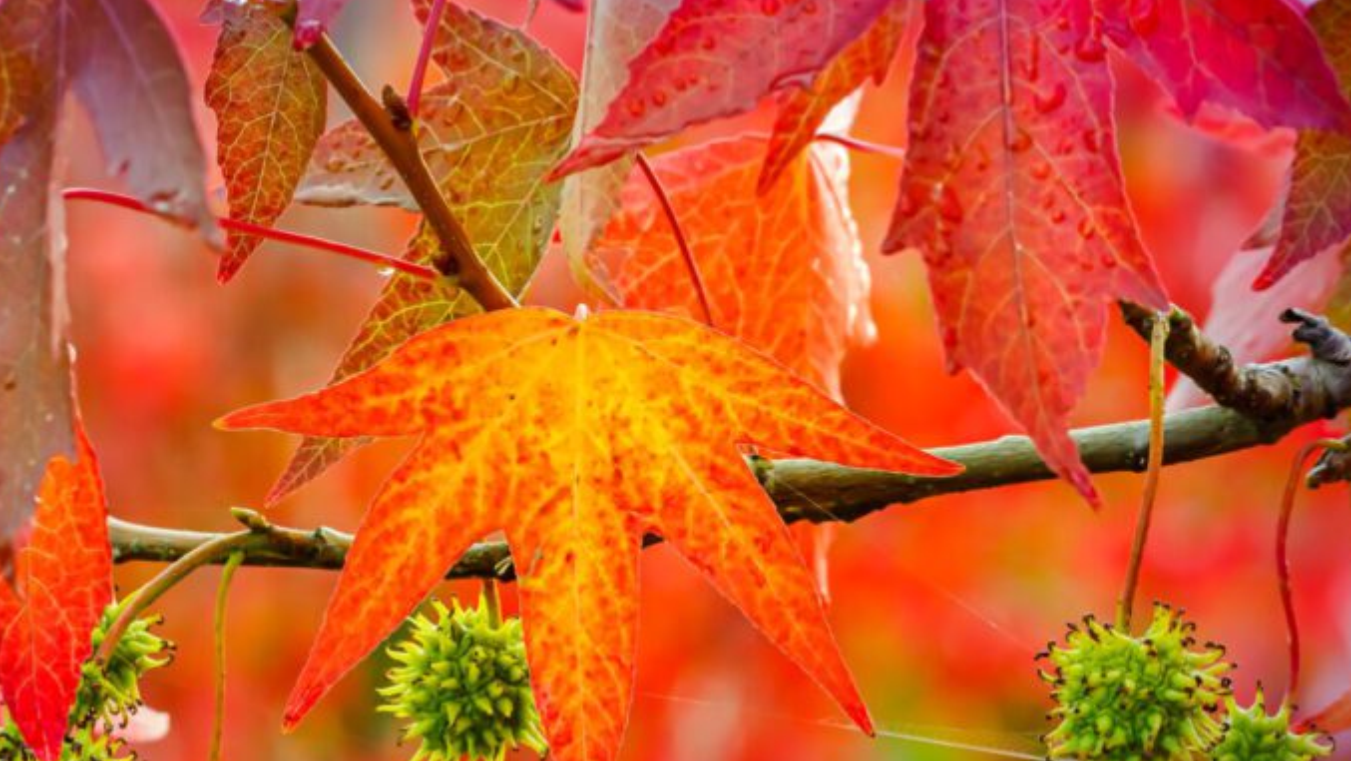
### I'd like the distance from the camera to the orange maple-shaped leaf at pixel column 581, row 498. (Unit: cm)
48.1 centimeters.

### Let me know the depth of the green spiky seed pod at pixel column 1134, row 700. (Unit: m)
0.491 meters.

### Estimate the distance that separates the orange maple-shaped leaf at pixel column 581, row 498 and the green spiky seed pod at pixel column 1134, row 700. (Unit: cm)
9.4 centimeters.

